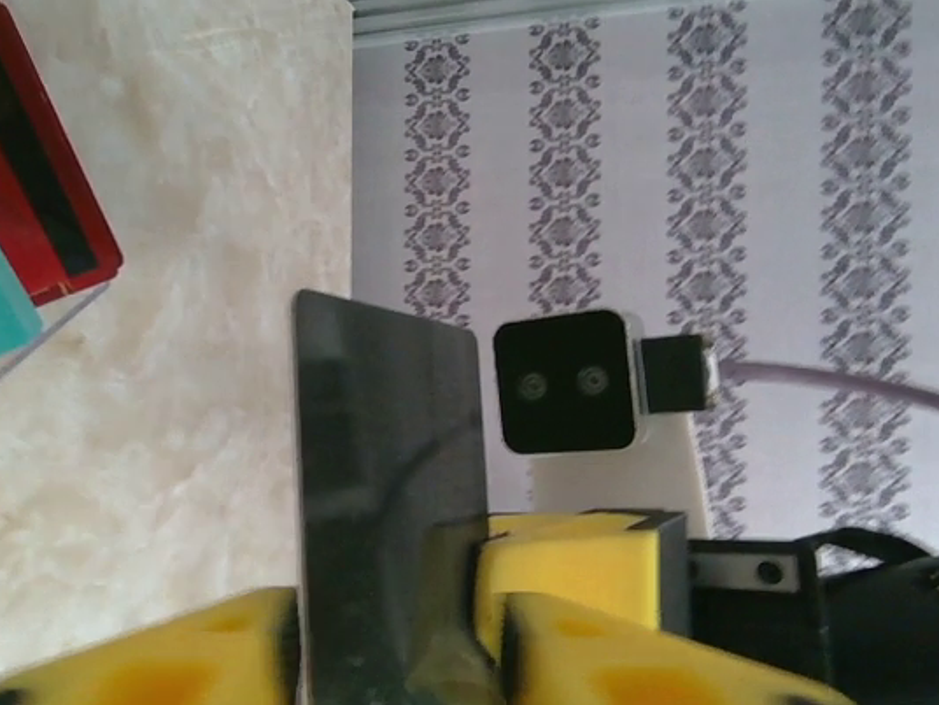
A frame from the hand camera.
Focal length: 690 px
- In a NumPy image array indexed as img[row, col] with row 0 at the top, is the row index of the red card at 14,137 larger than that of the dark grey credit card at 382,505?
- no
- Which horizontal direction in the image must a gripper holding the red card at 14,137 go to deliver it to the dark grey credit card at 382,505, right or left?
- right
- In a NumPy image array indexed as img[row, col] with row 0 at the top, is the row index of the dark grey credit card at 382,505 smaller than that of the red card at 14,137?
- no
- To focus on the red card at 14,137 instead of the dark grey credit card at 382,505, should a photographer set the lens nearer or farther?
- farther
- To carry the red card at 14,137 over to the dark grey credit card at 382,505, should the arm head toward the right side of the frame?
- yes
